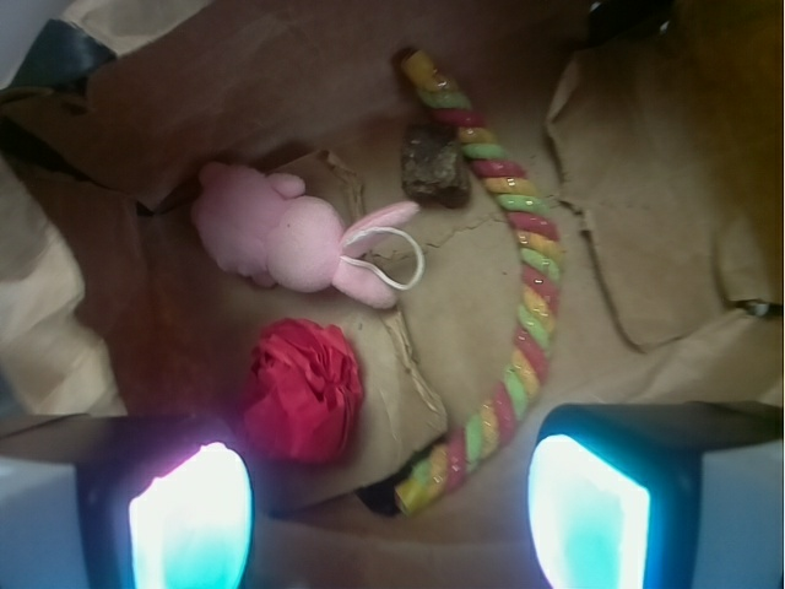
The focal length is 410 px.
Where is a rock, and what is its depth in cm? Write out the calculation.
Pixel: (433, 169)
Edge pixels: (401, 165), (464, 165)
Apparent size = 464 − 401 = 63 px
Real size ≈ 2.8 cm
Depth = focal length × real size ÷ apparent size = 410 × 2.8 ÷ 63 = 18.2 cm
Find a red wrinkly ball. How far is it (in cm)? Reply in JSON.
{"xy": [299, 390], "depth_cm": 15.2}
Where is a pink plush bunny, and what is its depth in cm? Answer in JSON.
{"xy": [285, 234], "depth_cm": 16.1}
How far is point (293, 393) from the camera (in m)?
0.151
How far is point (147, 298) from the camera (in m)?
0.172
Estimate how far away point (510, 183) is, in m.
0.191
